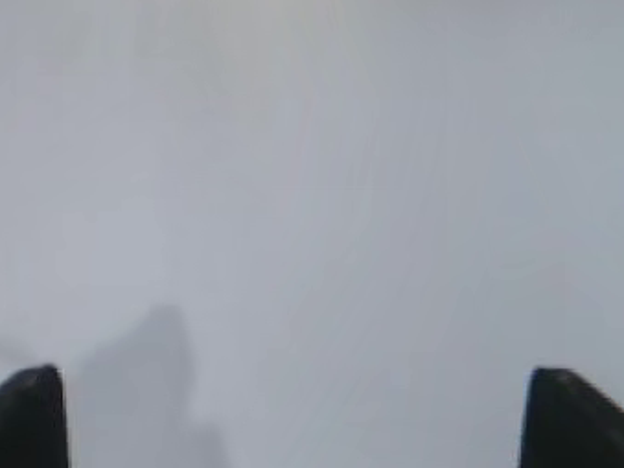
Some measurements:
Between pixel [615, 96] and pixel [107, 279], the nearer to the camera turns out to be pixel [107, 279].
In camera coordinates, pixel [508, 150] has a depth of 31.8 cm.
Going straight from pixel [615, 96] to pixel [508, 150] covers 4.9 cm.
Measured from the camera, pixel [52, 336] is 26.8 cm away.
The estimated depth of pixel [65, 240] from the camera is 28.0 cm.
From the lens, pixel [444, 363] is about 28.5 cm away.
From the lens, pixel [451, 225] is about 30.3 cm away.
